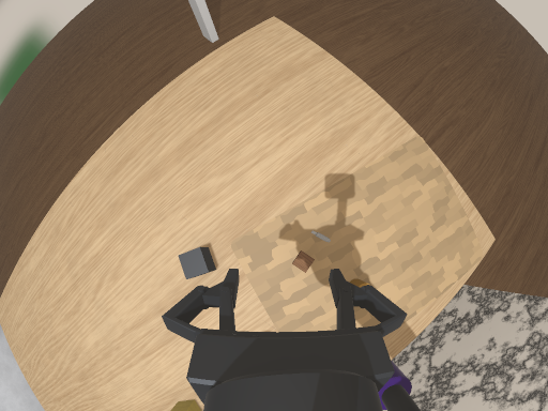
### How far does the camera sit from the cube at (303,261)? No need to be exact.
42 centimetres.

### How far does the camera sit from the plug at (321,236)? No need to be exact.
45 centimetres.

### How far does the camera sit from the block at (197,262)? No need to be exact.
42 centimetres.

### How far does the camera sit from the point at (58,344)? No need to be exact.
45 centimetres.

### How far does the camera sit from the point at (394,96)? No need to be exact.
143 centimetres.

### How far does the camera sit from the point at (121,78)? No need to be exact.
165 centimetres.

